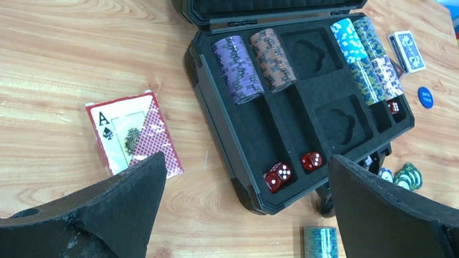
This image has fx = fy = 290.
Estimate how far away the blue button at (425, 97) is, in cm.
61.8
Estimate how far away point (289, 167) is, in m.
0.32
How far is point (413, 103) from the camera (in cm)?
57.7
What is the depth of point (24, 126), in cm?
25.0
